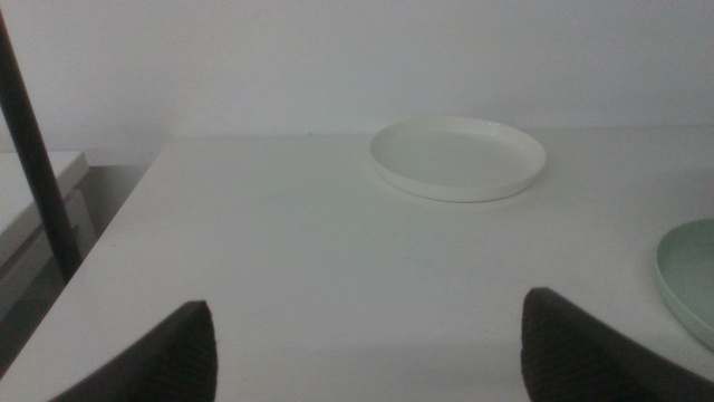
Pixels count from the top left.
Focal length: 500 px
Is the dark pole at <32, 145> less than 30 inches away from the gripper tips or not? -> Yes.
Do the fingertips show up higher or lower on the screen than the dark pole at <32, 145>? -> Lower.
